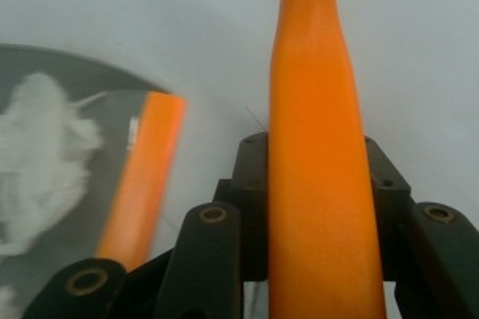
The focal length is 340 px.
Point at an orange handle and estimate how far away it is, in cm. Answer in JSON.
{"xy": [324, 271], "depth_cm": 6.7}
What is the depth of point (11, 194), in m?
0.14
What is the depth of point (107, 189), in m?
0.15
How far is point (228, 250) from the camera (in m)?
0.06
